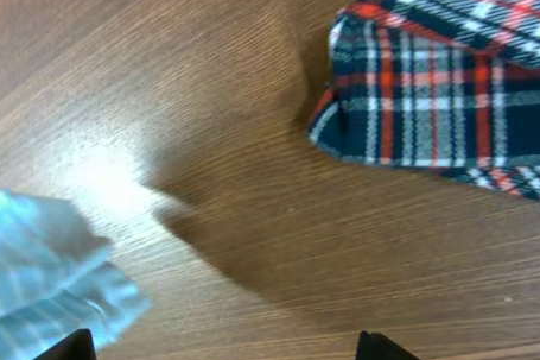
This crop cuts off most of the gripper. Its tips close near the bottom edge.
| fingertip-to-cloth @ x=471, y=95 distance | 14.8cm |
